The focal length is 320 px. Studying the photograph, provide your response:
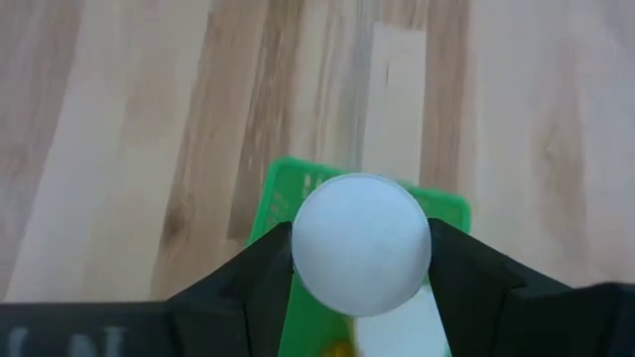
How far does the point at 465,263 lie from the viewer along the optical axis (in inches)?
2.94

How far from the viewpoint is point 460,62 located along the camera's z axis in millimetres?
249

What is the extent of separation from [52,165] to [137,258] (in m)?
0.087

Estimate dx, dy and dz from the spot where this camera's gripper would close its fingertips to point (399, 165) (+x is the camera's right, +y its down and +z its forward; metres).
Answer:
(0.045, -0.030, 0.119)

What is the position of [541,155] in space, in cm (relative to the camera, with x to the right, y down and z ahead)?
(16.4, -2.0, 23.8)

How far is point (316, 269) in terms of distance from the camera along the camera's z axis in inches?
3.71

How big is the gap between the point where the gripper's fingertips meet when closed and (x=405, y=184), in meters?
0.128

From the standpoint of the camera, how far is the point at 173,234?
0.209 metres

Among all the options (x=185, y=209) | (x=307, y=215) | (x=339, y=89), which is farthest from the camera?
(x=339, y=89)

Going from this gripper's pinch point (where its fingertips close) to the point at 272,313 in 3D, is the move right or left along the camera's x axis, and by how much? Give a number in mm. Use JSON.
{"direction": "left", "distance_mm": 24}

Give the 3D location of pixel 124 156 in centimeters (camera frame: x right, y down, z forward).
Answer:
(-13.5, -1.7, 21.7)

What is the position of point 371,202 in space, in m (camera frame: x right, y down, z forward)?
(0.015, 0.006, 0.096)

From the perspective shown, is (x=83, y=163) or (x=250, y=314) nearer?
(x=250, y=314)

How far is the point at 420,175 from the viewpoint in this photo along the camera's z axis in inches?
8.98

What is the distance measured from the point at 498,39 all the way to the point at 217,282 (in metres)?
0.285

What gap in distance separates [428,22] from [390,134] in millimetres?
101

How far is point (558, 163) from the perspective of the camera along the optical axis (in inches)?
9.34

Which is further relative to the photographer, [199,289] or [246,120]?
[246,120]

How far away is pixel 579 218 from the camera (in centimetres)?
23.0

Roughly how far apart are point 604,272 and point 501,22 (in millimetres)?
204

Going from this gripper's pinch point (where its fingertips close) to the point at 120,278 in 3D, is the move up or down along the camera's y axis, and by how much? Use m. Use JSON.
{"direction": "down", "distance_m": 0.043}

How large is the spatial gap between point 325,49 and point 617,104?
0.767ft

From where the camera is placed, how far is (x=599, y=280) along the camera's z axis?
0.221 m

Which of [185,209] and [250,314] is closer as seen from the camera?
[250,314]

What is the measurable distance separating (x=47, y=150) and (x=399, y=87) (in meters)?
0.251

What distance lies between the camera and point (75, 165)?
0.701 feet

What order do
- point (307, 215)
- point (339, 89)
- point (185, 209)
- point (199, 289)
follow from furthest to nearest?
1. point (339, 89)
2. point (185, 209)
3. point (307, 215)
4. point (199, 289)
